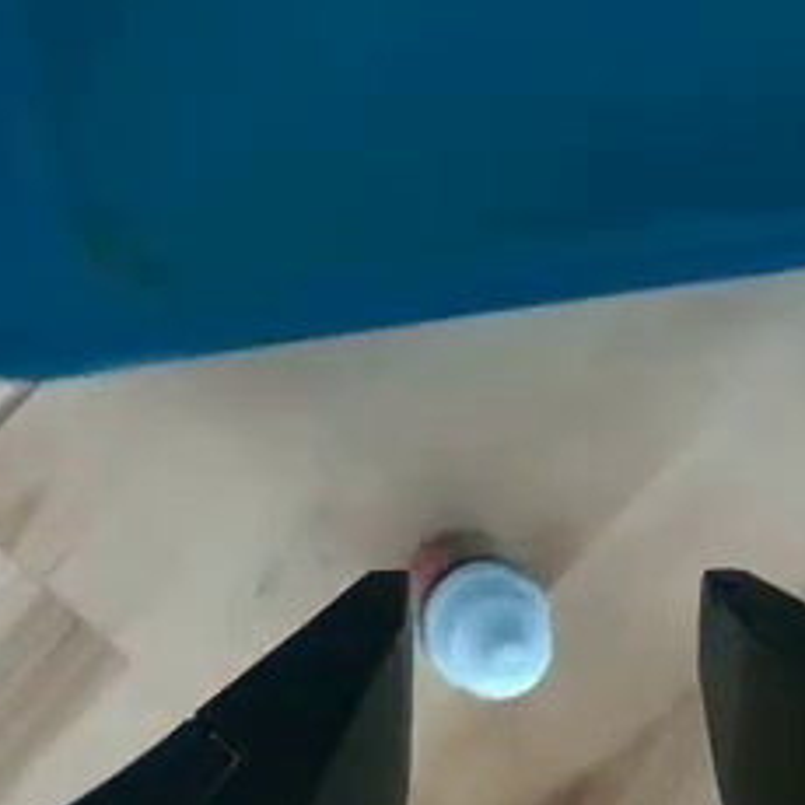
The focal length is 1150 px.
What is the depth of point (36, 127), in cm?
17.6
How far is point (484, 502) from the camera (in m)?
0.19
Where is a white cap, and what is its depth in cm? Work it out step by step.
Position in the image: (488, 617)
Edge pixels: (486, 561), (486, 698)
Size in the image = 698 - 561 = 137 px
True size ≈ 2.0 cm
Distance from the camera = focal length * true size / size in the image = 1150 * 2.0 / 137 = 16.8 cm
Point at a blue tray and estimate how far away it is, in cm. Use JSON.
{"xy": [271, 75], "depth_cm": 18.2}
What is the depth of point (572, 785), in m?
0.20
